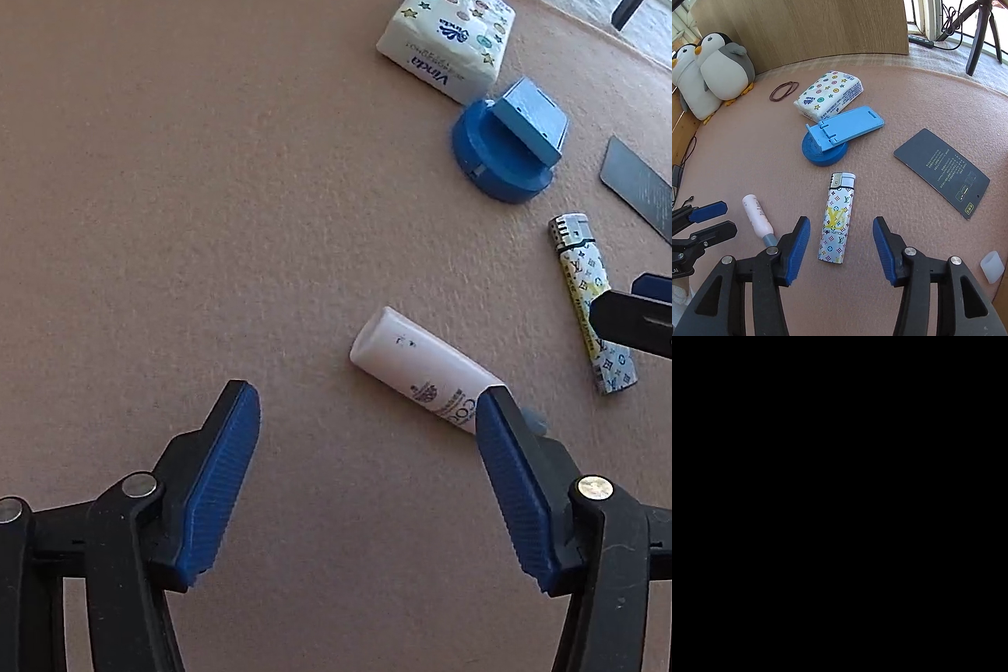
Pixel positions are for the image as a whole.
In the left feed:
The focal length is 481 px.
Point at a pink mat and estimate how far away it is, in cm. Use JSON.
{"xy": [54, 202], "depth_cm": 13.2}
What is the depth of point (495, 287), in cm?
18.3
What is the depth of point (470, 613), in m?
0.131
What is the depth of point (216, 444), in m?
0.087
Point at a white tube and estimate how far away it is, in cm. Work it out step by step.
Location: (424, 370)
Edge pixels: (406, 398), (443, 341)
Span in pixels = √((443 - 406)² + (398 - 341)²) = 68 px
Physical span ≈ 2.1 cm
Distance from the camera = focal length · physical span / span in pixels = 481 · 2.1 / 68 = 14.9 cm
